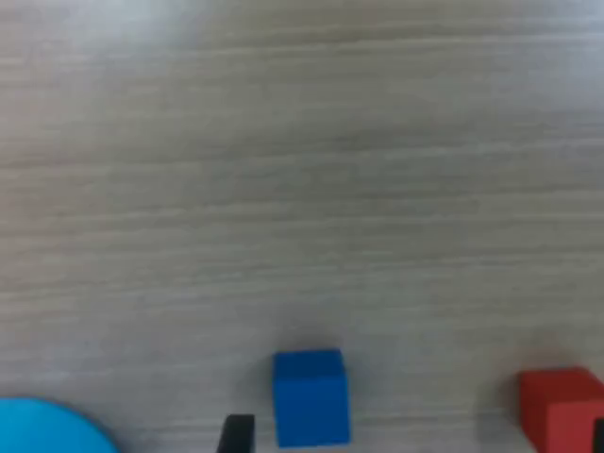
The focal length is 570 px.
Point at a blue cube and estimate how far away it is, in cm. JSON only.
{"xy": [310, 397], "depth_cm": 19.6}
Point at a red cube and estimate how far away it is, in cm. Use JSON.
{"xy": [559, 409], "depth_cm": 19.8}
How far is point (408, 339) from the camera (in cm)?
21.9
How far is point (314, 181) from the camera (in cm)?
20.6
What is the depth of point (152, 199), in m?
0.206
